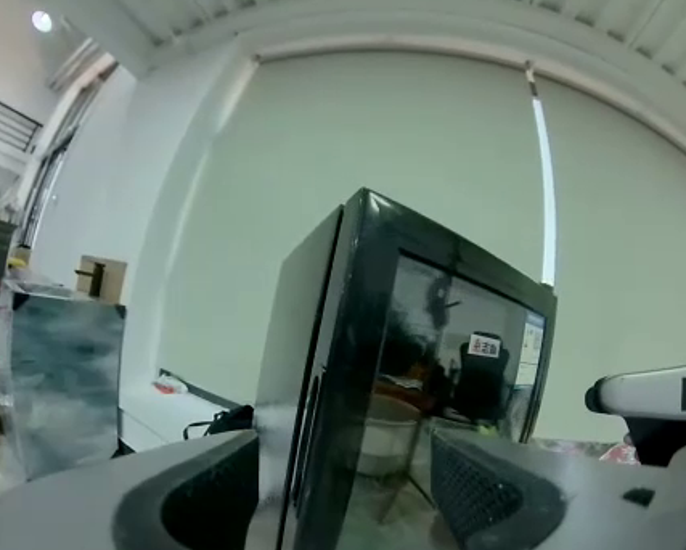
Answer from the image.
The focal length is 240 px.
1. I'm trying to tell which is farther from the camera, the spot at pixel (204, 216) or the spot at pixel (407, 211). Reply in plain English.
My answer is the spot at pixel (204, 216).
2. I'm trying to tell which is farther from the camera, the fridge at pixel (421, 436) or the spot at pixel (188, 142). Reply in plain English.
My answer is the spot at pixel (188, 142).
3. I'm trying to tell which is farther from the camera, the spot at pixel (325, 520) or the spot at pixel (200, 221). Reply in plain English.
My answer is the spot at pixel (200, 221).
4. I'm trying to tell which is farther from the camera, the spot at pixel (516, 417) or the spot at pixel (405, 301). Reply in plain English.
My answer is the spot at pixel (516, 417).
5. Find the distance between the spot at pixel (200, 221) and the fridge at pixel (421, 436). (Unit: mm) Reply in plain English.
Approximately 1382 millimetres.
